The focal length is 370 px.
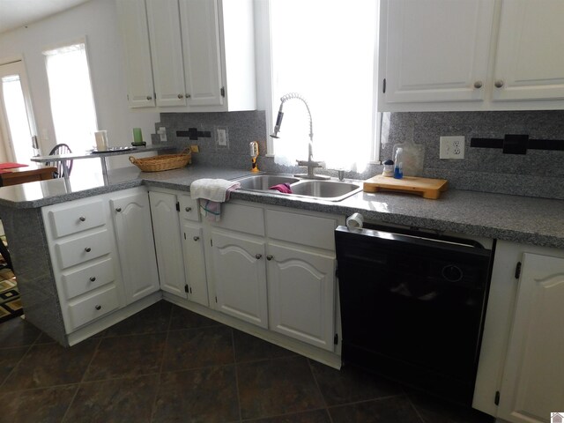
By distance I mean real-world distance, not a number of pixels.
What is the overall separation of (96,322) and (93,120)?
2.39 meters

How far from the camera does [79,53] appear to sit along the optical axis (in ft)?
12.2

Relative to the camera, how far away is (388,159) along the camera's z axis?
2.00 meters

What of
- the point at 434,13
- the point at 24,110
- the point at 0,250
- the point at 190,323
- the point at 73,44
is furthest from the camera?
the point at 24,110

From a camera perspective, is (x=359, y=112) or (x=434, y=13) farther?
(x=359, y=112)

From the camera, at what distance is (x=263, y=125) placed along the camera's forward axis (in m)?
2.45

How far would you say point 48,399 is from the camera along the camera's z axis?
1.73 metres

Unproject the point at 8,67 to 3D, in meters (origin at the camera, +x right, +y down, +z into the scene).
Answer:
(-3.50, -1.84, 4.68)

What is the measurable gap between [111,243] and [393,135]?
176cm

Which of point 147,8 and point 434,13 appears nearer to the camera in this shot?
point 434,13

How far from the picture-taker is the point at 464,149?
1.78 m

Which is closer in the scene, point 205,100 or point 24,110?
point 205,100

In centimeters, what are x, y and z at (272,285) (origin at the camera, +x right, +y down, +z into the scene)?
(-5, 39, 193)

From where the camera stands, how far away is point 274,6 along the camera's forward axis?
221 centimetres

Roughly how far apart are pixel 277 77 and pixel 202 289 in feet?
4.66

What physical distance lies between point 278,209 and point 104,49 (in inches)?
105

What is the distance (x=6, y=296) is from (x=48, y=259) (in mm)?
1102

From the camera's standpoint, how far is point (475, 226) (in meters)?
1.31

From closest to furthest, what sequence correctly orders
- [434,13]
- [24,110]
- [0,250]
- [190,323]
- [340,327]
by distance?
[434,13]
[340,327]
[190,323]
[0,250]
[24,110]

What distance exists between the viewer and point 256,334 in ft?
7.10

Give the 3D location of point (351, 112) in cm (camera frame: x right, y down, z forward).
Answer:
(39, -56, 206)

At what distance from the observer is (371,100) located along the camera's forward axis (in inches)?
78.3

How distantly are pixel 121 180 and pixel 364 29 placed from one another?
1685mm
